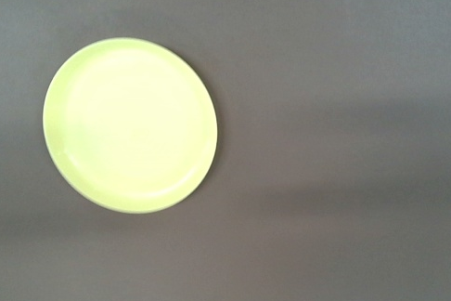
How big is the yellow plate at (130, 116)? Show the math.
True size ≈ 18.8 cm
Edge pixels: (129, 38), (129, 212)
Apparent size = 212 - 38 = 174 px
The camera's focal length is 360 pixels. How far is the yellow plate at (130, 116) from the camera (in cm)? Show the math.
Distance from the camera = focal length × true size / apparent size = 360 × 18.8 / 174 = 38.9 cm
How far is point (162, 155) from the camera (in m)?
0.405
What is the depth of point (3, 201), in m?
0.430
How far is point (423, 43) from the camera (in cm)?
36.6
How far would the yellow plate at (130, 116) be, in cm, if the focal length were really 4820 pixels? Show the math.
Distance from the camera = focal length × true size / apparent size = 4820 × 18.8 / 174 = 520.8 cm
